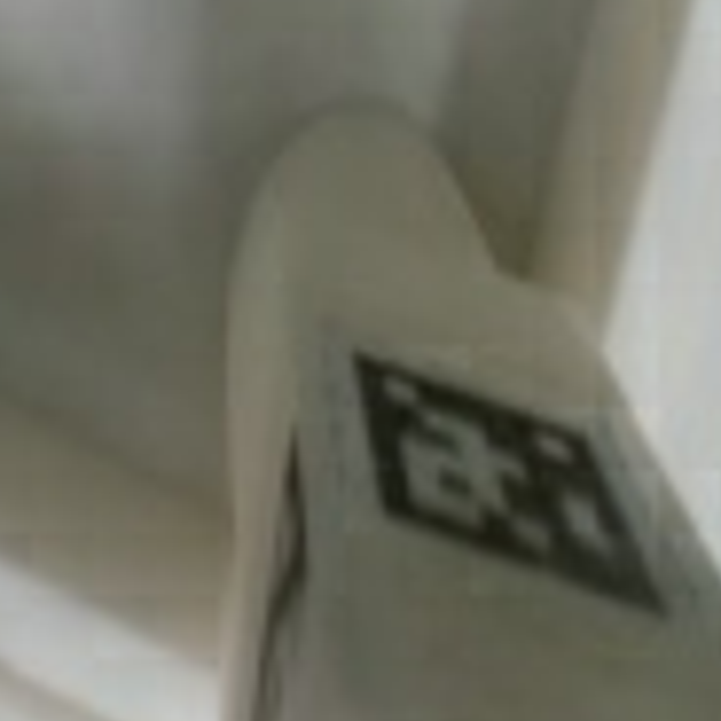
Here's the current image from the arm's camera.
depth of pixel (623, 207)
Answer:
137 mm.
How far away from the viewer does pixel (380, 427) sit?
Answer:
96 mm.
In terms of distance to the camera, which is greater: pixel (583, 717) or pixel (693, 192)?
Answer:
Pixel (693, 192).
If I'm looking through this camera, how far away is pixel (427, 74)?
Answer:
154 mm.
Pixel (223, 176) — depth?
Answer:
152 mm.
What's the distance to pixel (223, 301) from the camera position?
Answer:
155 mm.
